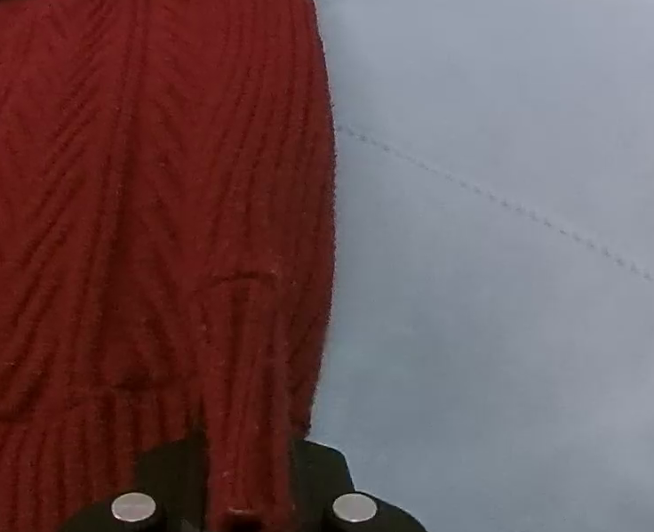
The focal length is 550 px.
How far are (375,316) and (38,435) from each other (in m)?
0.103

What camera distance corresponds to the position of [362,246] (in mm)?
173

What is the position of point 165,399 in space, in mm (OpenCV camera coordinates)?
(-42, 35, 138)

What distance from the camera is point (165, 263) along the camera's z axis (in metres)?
0.163

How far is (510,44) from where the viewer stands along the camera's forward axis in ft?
0.739

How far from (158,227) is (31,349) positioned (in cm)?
5.7

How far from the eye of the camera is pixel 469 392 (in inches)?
5.68

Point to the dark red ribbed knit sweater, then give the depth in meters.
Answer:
(20, 231), 0.176 meters

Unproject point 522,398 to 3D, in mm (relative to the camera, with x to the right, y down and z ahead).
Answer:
(55, 35, 142)

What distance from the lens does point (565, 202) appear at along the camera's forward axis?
176 millimetres

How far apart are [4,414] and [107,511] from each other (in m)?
0.089

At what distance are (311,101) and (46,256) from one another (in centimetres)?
11.1

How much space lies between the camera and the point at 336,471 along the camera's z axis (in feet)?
0.304

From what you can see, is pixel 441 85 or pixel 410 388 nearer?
pixel 410 388

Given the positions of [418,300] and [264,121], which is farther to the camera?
[264,121]

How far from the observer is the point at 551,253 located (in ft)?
0.543

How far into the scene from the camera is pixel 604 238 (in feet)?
0.548

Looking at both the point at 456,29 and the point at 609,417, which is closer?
the point at 609,417
